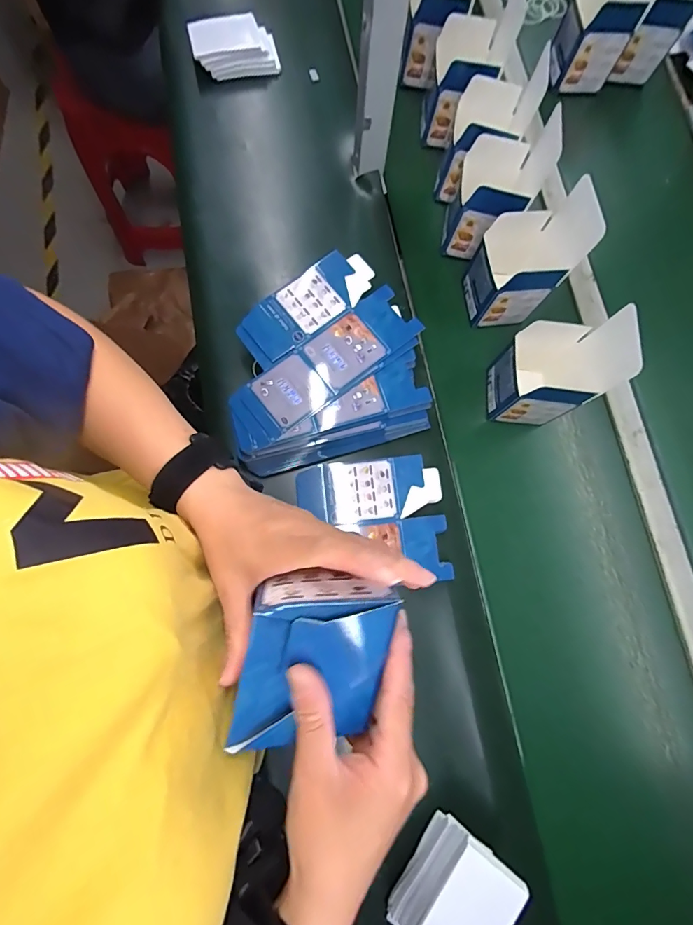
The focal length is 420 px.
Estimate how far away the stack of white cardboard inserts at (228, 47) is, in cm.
68.9
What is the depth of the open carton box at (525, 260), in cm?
55.3
